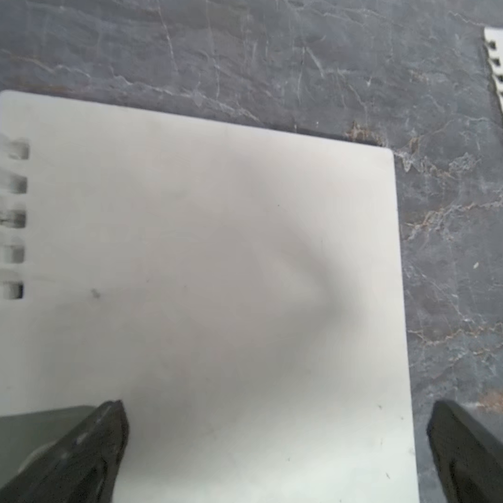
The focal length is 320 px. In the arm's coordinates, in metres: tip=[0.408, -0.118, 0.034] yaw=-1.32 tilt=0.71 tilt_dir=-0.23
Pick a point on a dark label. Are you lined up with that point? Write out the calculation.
Dark label: at (27, 436)
Going straight down, the gripper lands at: (247, 400)
Error right in the image: about -0.068 m
Error up in the image: about -0.003 m
Image right, in the arm's axes = (cos(yaw), sin(yaw)) = (cos(-1.32), sin(-1.32)) = (0.248, -0.969)
Image up, in the arm's axes = (-sin(yaw), cos(yaw)) = (0.969, 0.248)
Move = error right * image right + error up * image up = -0.068 * (0.248, -0.969) + (-0.003) * (0.969, 0.248) = (-0.020, 0.065) m
Target = tip + move = (0.408, -0.118) + (-0.020, 0.065) = (0.388, -0.053) m
Length of the move = sqrt((-0.020)^2 + 0.065^2) = 0.068 m
Lined up (within 0.02 m)? 0.068 >= 0.02, so no
